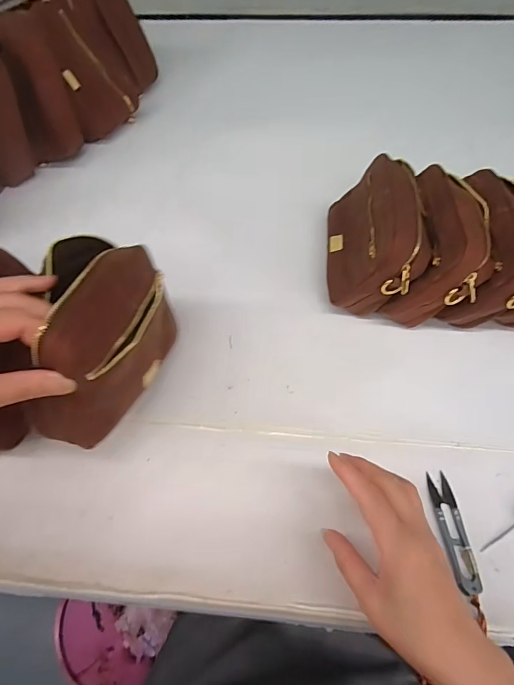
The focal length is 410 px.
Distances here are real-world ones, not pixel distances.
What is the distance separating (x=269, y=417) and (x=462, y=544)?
8.21 inches

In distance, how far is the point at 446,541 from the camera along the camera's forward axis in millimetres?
356

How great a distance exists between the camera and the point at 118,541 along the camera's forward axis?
0.36 metres

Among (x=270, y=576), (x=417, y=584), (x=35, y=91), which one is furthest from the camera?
(x=35, y=91)

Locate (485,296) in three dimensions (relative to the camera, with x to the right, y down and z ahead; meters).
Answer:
(0.245, -0.048, 0.449)

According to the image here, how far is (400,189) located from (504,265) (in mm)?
138

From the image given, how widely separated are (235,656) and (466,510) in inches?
12.30

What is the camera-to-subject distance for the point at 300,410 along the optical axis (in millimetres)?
440

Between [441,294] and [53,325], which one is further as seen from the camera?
[441,294]

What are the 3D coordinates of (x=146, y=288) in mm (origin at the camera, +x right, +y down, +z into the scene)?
(-101, -48, 373)

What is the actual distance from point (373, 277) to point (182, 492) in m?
0.30

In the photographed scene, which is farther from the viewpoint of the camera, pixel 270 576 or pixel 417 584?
pixel 270 576

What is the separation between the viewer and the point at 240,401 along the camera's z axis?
44.6cm

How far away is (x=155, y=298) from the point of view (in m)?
0.38

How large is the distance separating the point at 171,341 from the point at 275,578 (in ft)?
0.83

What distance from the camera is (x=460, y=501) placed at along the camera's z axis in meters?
0.38

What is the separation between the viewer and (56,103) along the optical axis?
68.2 cm

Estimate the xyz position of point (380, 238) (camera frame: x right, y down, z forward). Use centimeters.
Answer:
(13.4, -11.2, 45.6)

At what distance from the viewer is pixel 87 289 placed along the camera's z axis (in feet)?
1.04

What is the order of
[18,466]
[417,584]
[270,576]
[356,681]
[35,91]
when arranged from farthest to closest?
[35,91], [356,681], [18,466], [270,576], [417,584]

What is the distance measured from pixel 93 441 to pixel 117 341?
0.313 feet

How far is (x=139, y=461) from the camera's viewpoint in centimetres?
40.8
